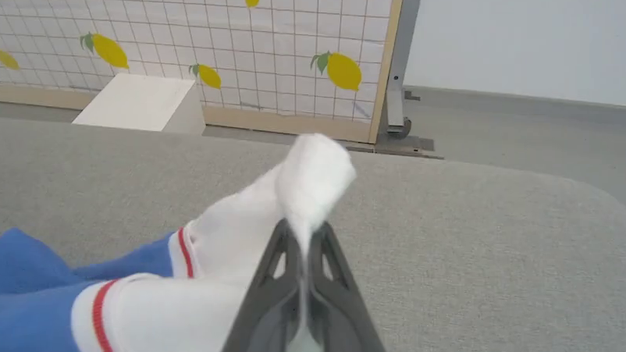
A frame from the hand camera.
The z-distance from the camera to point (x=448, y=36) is 39.4 in.
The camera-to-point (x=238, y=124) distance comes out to 41.8 in.
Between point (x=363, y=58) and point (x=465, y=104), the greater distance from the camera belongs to point (x=465, y=104).
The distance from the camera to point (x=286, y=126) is 41.1 in.
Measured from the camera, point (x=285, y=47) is 34.9 in away.
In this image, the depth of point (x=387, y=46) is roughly 33.4 in.
